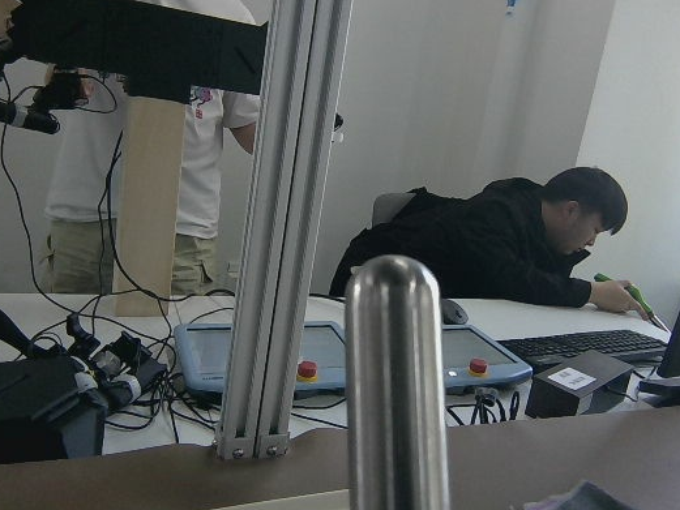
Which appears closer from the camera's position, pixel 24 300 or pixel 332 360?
pixel 332 360

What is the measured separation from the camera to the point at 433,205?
2.186 metres

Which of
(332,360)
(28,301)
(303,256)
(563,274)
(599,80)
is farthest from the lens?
(599,80)

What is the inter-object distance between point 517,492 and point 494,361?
1.613ft

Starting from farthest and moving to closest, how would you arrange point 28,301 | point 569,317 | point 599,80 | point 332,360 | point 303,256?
1. point 599,80
2. point 569,317
3. point 28,301
4. point 332,360
5. point 303,256

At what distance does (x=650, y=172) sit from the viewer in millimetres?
2357

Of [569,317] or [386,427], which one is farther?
[569,317]

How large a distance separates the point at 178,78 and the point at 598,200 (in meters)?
1.165

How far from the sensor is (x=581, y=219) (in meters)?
1.670

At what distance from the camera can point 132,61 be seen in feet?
3.314

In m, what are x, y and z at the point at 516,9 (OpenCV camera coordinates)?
(0.704, -0.981, 2.387)

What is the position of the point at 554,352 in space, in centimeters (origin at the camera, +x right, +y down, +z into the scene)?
(42.1, 19.2, 118.5)

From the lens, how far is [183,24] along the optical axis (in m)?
1.016

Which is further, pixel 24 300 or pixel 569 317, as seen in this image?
pixel 569 317

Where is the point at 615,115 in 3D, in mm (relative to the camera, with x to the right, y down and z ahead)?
(1020, -517, 2208)

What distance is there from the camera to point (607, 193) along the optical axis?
163.9 centimetres

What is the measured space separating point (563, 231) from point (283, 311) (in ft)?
4.364

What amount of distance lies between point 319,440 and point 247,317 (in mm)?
169

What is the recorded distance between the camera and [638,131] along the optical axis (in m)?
2.273

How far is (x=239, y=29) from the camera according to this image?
1.047 m

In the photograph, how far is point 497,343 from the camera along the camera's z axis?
1.222 meters

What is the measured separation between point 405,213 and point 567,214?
2.202ft

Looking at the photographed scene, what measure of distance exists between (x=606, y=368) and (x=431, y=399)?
104.3 cm
